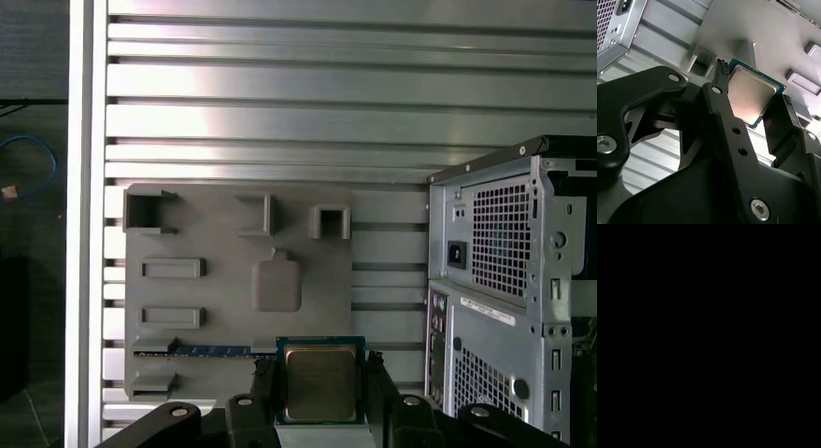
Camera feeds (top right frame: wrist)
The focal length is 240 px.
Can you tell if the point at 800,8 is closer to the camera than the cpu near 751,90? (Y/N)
N
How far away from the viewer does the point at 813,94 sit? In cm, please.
The depth is 35.2 centimetres.
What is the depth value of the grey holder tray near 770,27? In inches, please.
The camera is 12.6 inches from the grey holder tray near 770,27.
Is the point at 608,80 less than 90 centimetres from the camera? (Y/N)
Y
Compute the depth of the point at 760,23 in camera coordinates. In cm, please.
32.0 centimetres or so.
